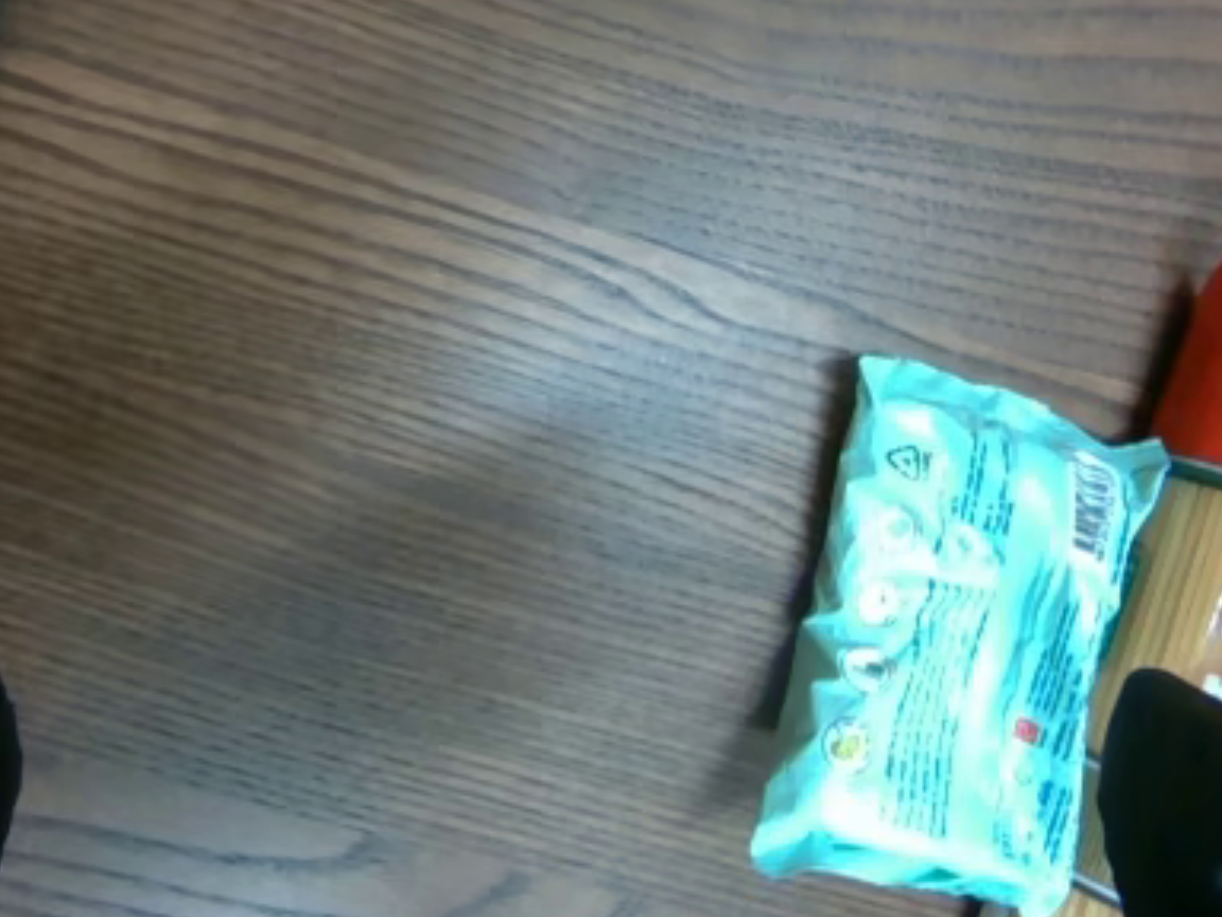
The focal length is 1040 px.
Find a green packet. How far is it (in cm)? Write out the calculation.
Location: (991, 507)
Opposite edges: (814, 611), (1093, 674)
Size in pixels = sqrt((1093 - 814)**2 + (674 - 611)**2) = 286 px
Physical size ~ 6.8 cm
Distance from the camera = focal length * physical size / size in pixels = 1040 * 6.8 / 286 = 24.7 cm
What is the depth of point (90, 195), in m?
0.254
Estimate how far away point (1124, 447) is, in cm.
26.6
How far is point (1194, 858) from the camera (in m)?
0.079
